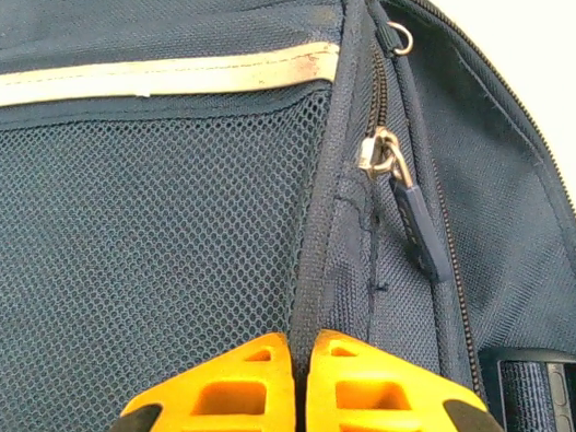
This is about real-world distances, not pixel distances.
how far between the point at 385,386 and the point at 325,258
~27 mm.
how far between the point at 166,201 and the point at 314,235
~48 mm.
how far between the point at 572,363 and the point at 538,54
~140 mm.
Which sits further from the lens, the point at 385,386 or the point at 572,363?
The point at 572,363.
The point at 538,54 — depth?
~191 mm.
